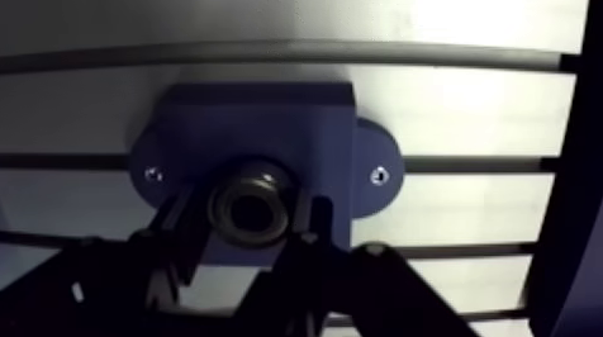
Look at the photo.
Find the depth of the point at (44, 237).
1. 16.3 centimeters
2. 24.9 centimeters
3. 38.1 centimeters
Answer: 2
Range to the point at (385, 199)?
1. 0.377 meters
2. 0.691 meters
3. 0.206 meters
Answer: 3
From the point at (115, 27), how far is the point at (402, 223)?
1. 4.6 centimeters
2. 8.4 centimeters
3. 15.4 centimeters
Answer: 3
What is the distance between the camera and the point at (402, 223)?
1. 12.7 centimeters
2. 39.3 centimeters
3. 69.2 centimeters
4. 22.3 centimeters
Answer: 4
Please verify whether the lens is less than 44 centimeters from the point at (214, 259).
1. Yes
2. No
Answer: 1
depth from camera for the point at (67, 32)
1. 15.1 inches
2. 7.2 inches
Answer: 2
